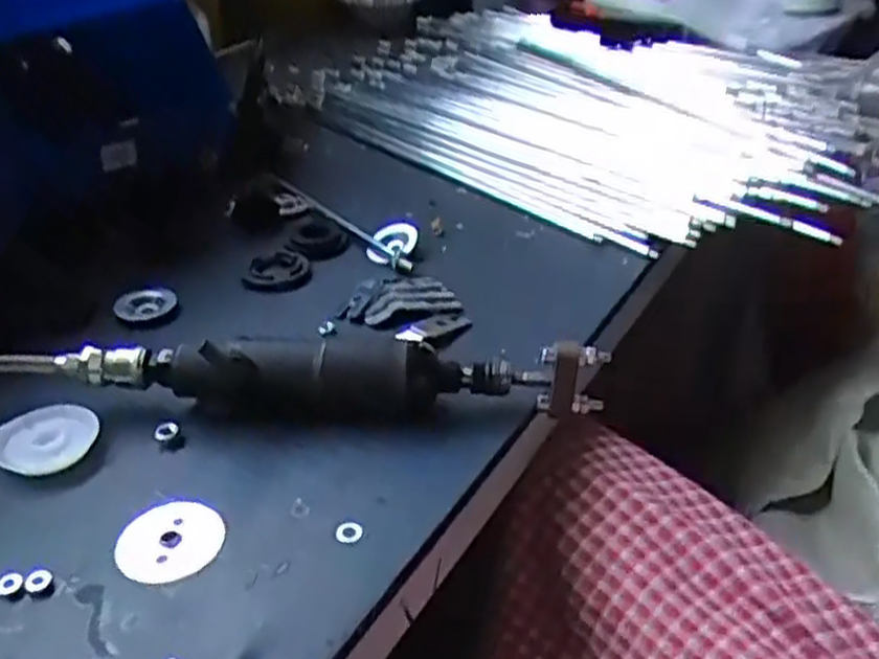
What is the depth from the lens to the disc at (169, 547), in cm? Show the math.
Edge pixels: (115, 565), (224, 520)
Actual size across the line of sight ~ 5.3 cm
Size in pixels = sqrt((224 - 115)**2 + (565 - 520)**2) = 118 px
Focal length ~ 830 px
Depth = focal length * actual size / size in pixels = 830 * 5.3 / 118 = 37.3 cm
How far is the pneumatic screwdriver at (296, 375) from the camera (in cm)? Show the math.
Edge pixels: (51, 372), (578, 382)
Actual size across the line of sight ~ 28.2 cm
Size in pixels = sqrt((578 - 51)**2 + (382 - 372)**2) = 527 px
Depth = focal length * actual size / size in pixels = 830 * 28.2 / 527 = 44.4 cm
